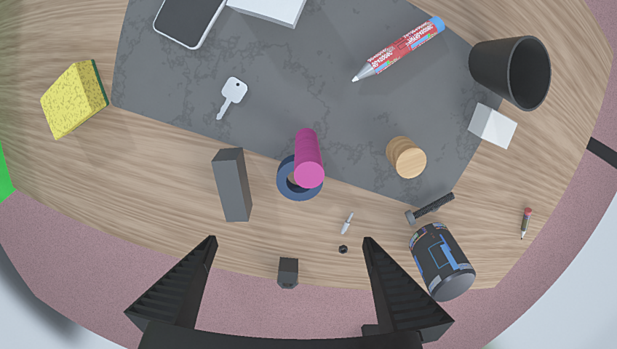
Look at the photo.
**Question:** In this wrist-cam shot, is the cylinder near [308, 159] right of the fingers? Reply YES or NO.
**Answer:** YES

**Question:** how far from the key are the gripper tips right now
**Answer:** Around 18.5 cm to the key.

**Question:** How far is it, along the gripper's heading, from the fingertips to the block near [233, 184]?
**Answer:** 12.8 cm or so.

**Question:** Vertically, in the tool's frame, how far is it from the tool tip's line to the marker near [401, 47]?
**Answer:** Target offset 11.0 cm up.

**Question:** Checking: how far is the nut near [343, 249] from my camera right now?
**Answer:** Maybe 37.6 cm.

**Question:** Is the plug rightward of where the gripper currently is? Reply YES or NO.
**Answer:** YES

**Question:** For the fingers to point straight at the nut near [343, 249], how much horizontal and vertical travel is needed?
**Answer:** 6.8 cm right and 18.4 cm down to line up with the nut near [343, 249].

